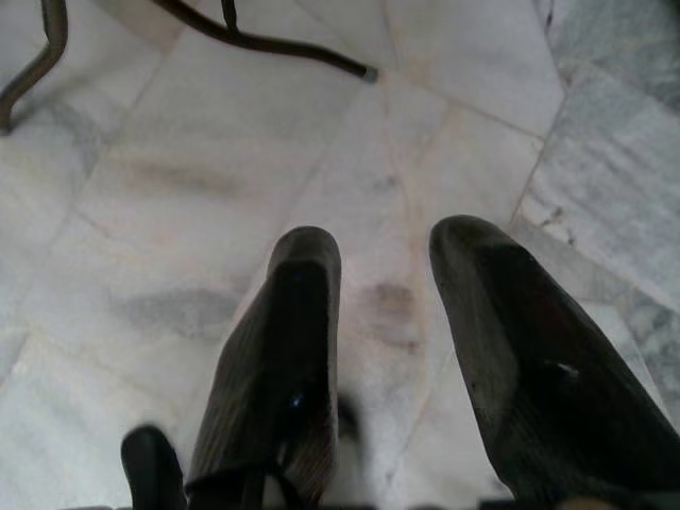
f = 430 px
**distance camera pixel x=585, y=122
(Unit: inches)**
About 27.7 in.

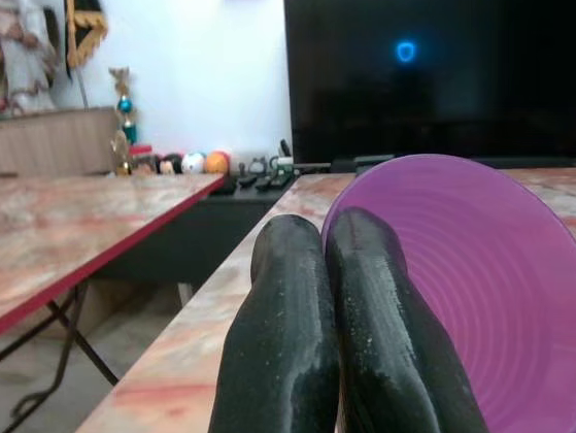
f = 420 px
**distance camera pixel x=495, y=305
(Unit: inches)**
About 5.0 in.

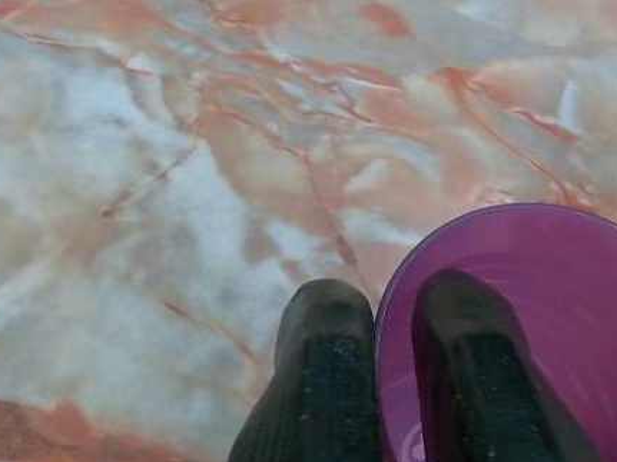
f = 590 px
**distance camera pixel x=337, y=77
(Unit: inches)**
About 10.0 in.

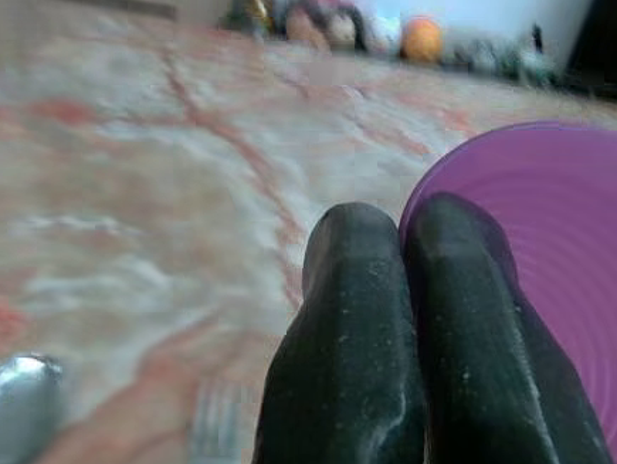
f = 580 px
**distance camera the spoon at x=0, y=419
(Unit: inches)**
About 10.2 in.

